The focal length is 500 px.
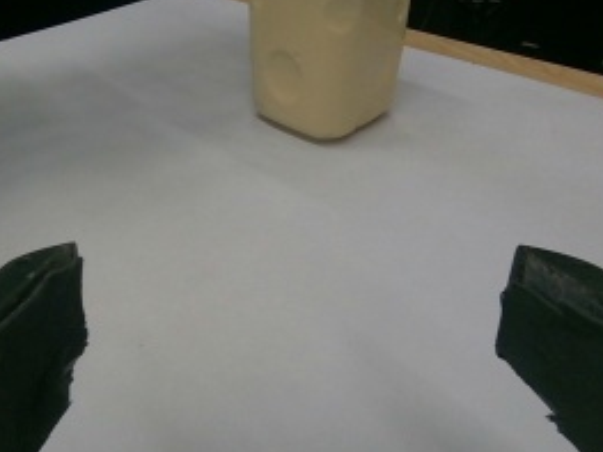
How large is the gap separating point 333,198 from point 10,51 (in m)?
0.394

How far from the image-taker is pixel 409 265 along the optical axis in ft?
0.826

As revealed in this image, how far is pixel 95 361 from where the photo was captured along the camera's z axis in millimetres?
198

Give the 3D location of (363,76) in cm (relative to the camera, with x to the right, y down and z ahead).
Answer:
(3.7, -9.2, 31.7)

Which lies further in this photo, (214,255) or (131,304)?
(214,255)

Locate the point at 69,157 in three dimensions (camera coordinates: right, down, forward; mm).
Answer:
(-157, -47, 323)

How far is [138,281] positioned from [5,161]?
161 mm

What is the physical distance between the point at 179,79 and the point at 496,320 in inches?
12.50

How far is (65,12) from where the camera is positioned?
597 millimetres

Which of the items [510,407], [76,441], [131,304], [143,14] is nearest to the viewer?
[76,441]

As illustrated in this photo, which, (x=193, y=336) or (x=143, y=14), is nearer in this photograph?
(x=193, y=336)

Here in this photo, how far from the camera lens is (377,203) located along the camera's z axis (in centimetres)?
29.0

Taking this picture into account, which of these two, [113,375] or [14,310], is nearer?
[14,310]

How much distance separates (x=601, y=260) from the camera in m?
0.259

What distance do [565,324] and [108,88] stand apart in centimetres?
40.4

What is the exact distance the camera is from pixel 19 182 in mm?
298

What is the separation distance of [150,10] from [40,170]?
0.338 m

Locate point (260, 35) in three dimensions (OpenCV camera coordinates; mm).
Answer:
(-27, -121, 320)

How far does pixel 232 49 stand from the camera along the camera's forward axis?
0.473 meters

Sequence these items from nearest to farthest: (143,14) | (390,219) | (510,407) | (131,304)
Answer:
(510,407)
(131,304)
(390,219)
(143,14)

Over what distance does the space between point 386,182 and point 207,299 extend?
136mm

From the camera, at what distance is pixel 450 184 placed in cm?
30.7

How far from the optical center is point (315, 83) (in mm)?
310
